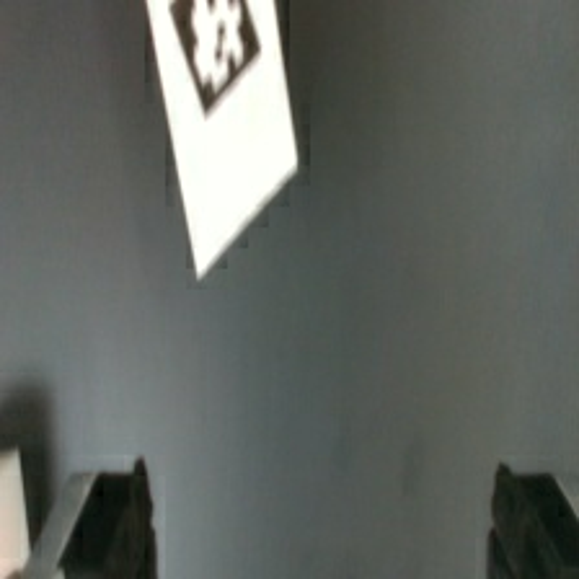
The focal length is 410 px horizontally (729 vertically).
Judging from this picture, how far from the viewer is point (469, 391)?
0.166m

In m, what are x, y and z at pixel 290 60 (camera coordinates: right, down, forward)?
(-0.001, -0.047, 0.152)

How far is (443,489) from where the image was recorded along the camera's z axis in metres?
0.169

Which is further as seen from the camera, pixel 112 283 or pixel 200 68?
pixel 112 283

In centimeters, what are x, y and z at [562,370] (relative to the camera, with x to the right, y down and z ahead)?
(11.0, 2.0, 16.8)

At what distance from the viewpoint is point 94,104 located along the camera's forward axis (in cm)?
15.0

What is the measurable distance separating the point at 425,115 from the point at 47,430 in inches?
6.34

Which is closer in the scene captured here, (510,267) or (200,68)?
(200,68)

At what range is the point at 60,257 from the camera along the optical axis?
0.154 metres

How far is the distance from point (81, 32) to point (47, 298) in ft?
0.188

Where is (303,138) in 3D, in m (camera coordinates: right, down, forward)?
(0.004, -0.031, 0.154)

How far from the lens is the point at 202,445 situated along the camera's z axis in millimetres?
163

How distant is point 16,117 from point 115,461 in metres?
0.081

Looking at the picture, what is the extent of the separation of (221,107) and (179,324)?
0.195 feet

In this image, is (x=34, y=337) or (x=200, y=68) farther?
(x=34, y=337)

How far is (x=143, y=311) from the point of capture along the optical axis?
0.158m

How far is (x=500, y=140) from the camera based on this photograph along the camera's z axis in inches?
6.23

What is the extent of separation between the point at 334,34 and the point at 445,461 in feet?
0.347

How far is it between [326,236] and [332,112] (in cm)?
2.6

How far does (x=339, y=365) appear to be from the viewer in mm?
163

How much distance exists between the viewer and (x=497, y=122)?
15.7 cm
